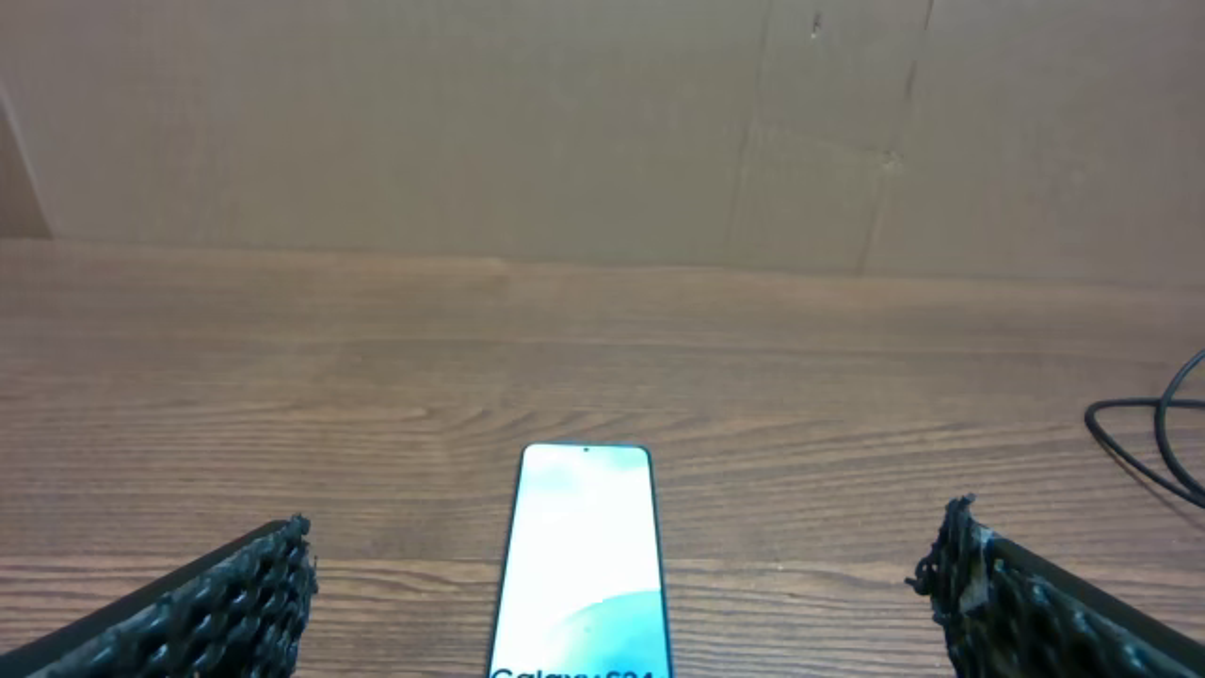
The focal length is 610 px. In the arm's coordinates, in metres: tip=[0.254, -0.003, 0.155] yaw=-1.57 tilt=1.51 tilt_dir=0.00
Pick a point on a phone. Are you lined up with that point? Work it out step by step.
Phone: pixel (584, 620)
Going straight down, the gripper lands: below the picture
Gap right in the picture ≈ 0.005 m
Gap up in the picture ≈ 0.100 m
Picture right, in the arm's axes = (cos(yaw), sin(yaw)) = (cos(-1.57), sin(-1.57)) = (0.001, -1.000)
Picture up, in the arm's axes = (-sin(yaw), cos(yaw)) = (1.000, 0.001)
Move = gap right · picture right + gap up · picture up = 0.005 · (0.001, -1.000) + 0.100 · (1.000, 0.001) = (0.100, -0.005) m
New position = tip + move = (0.254, -0.003) + (0.100, -0.005) = (0.354, -0.008) m
Distance to move = √(0.100² + (-0.005)²) = 0.100 m
Lined up (within 0.02 m)? 0.100 ≥ 0.02, so no
